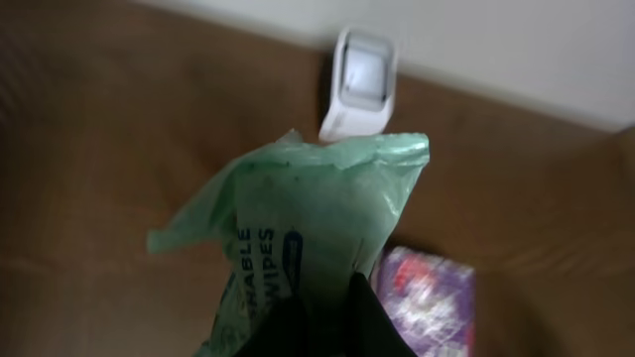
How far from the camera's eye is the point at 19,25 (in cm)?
35.6

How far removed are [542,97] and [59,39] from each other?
81.3 centimetres

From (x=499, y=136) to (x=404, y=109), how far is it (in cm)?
22.0

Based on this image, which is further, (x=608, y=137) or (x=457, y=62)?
(x=608, y=137)

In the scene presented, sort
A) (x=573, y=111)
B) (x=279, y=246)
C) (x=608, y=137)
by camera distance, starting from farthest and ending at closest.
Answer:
(x=608, y=137)
(x=573, y=111)
(x=279, y=246)

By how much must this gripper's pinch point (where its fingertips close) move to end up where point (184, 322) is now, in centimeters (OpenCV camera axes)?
(-13.5, 10.9, 22.4)

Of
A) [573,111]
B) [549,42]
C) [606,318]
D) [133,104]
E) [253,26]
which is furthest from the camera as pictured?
[573,111]

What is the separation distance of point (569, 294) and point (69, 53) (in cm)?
80.8

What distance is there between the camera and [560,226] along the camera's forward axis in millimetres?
595

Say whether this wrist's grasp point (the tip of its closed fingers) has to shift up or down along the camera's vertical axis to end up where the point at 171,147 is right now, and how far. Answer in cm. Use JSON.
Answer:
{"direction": "up", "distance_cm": 7.1}

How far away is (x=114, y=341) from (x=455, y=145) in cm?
54.5

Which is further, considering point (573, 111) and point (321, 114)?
point (573, 111)

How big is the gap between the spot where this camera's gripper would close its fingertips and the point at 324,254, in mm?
13

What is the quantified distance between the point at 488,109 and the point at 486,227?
0.252 metres

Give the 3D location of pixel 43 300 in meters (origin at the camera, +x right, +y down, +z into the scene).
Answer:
(-0.247, 0.108, 0.285)

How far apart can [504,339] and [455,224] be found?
0.573 feet

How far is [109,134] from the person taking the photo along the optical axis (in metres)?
0.353

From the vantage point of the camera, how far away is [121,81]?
37.7 cm

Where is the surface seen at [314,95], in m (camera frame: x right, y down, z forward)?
(-0.009, -0.125, 0.478)

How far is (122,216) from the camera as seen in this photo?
1.085 ft

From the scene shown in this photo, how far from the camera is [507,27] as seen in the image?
48.3 centimetres

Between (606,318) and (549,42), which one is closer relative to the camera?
(549,42)

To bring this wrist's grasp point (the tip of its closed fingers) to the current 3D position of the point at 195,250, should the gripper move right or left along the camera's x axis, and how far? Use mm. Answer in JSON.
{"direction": "left", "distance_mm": 133}

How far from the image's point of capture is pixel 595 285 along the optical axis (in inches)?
22.72

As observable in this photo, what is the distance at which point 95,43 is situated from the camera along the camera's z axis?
38.1 centimetres

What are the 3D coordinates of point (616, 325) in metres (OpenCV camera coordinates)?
(0.519, 0.256, 0.560)

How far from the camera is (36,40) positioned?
0.357 meters
